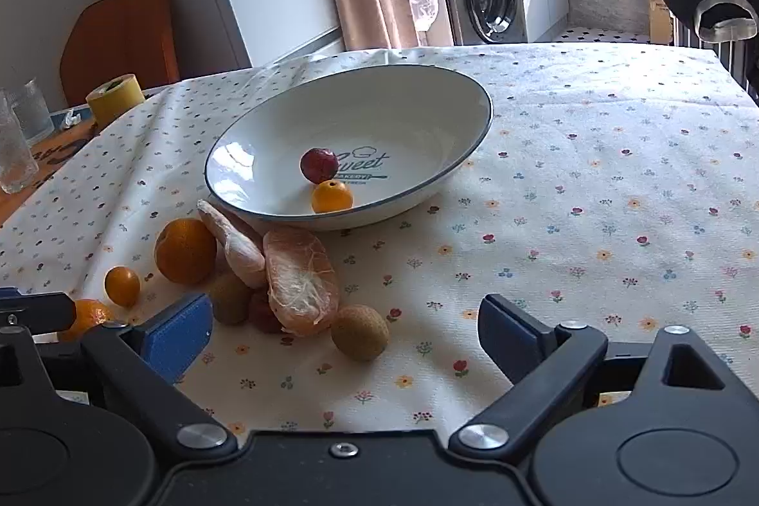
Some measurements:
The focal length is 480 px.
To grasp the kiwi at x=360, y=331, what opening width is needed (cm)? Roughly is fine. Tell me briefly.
Edge to edge, the kiwi at x=360, y=331 spans 3 centimetres.

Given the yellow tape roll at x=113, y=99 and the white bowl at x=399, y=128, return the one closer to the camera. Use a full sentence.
Of the yellow tape roll at x=113, y=99 and the white bowl at x=399, y=128, the shallower in depth is the white bowl.

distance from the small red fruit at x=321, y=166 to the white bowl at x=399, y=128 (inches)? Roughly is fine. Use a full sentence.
The distance of the small red fruit at x=321, y=166 from the white bowl at x=399, y=128 is about 3 inches.

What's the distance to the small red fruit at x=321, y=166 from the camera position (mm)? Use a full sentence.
From the lens, the small red fruit at x=321, y=166 is about 333 millimetres away.

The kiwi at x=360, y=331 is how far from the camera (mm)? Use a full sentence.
From where the picture was taken, the kiwi at x=360, y=331 is about 209 millimetres away.

